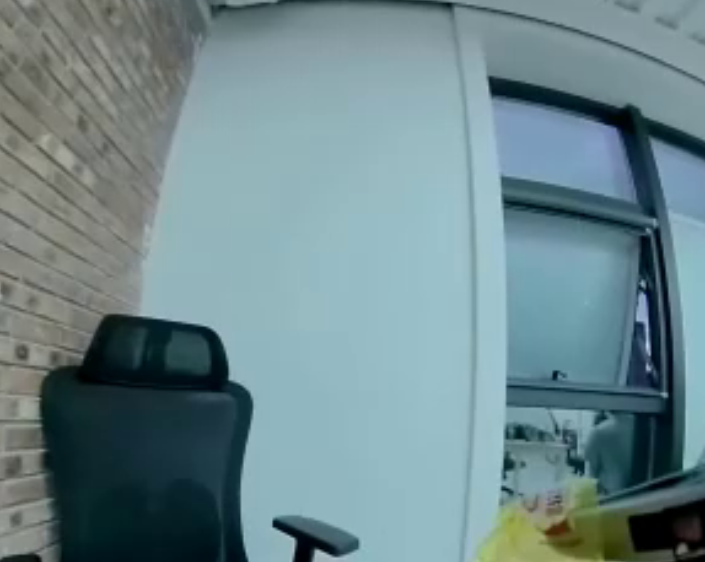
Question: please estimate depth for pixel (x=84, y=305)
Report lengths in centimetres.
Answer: Pixel (x=84, y=305) sits about 84.4 cm away.

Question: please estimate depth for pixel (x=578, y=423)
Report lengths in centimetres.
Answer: Pixel (x=578, y=423) sits about 143.4 cm away.

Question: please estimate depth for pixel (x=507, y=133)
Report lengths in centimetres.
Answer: Pixel (x=507, y=133) sits about 177.9 cm away.

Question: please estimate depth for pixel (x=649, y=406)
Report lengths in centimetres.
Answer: Pixel (x=649, y=406) sits about 126.5 cm away.

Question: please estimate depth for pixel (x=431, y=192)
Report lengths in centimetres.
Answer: Pixel (x=431, y=192) sits about 123.3 cm away.

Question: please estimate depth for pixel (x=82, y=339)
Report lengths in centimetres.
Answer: Pixel (x=82, y=339) sits about 82.2 cm away.

